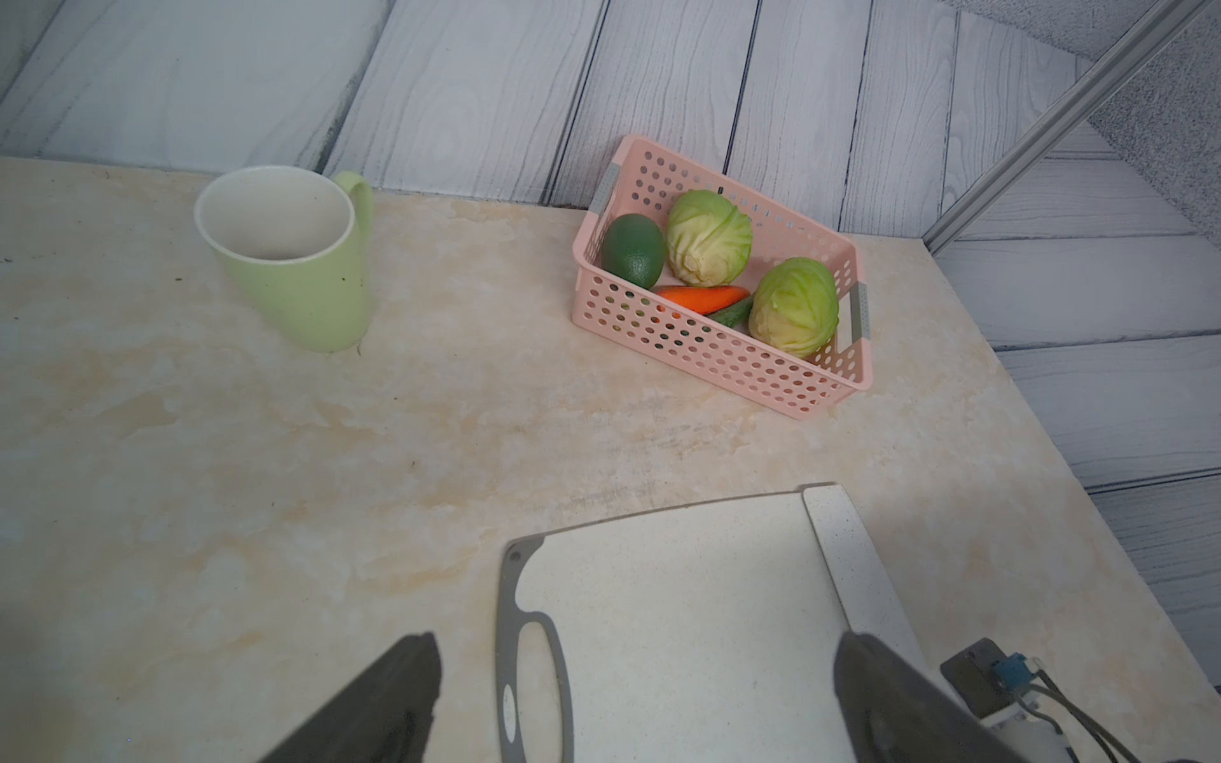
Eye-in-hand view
width across the pink basket	20.6 centimeters.
distance the pink basket at <625, 313> to the cucumber at <735, 313>	14.4 centimeters.
the pink basket size along longest axis	29.2 centimeters.
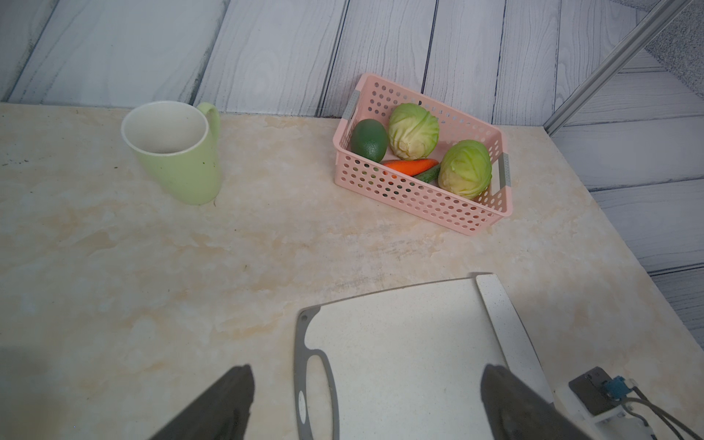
distance the green mug at <169, 132> to the pink basket at <463, 214>	41.7 centimeters.
